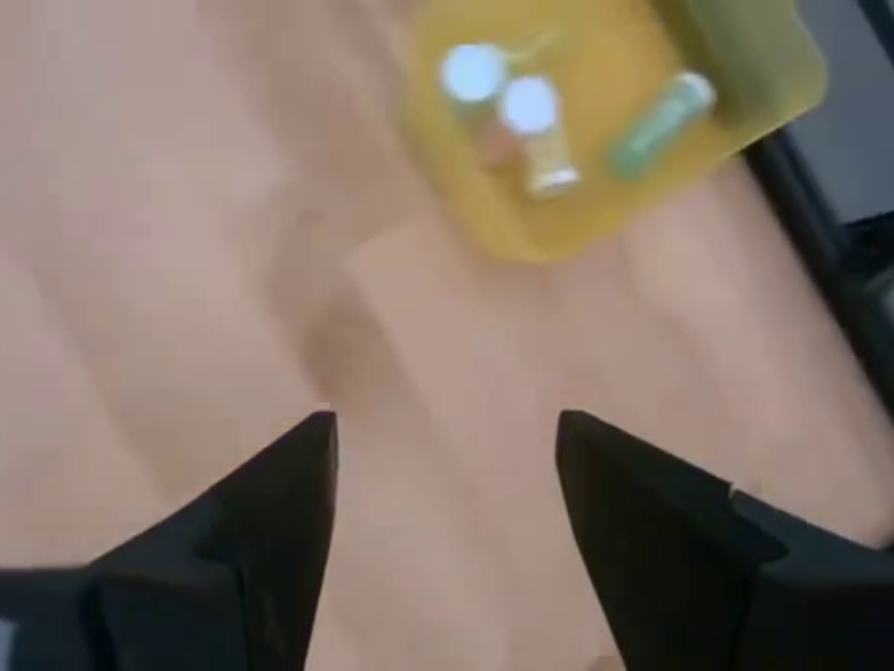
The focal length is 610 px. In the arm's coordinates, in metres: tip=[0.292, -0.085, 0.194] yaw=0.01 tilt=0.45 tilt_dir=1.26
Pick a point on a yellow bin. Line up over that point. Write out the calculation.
Yellow bin: pixel (611, 138)
Spot straight below the gripper: (346, 400)
Offset right in the picture: about 0.152 m
Offset up in the picture: about 0.149 m
Picture right, in the arm's axes = (cos(yaw), sin(yaw)) = (cos(0.01), sin(0.01)) = (1.000, 0.010)
Picture up, in the arm's axes = (-sin(yaw), cos(yaw)) = (-0.010, 1.000)
Move = offset right * picture right + offset up * picture up = 0.152 * (1.000, 0.010) + 0.149 * (-0.010, 1.000) = (0.151, 0.151) m
Goal = tip + move = (0.292, -0.085) + (0.151, 0.151) = (0.443, 0.066) m
Distance to move = sqrt(0.151^2 + 0.151^2) = 0.214 m
Lined up to begin with (within 0.02 m)? 0.214 >= 0.02, so no
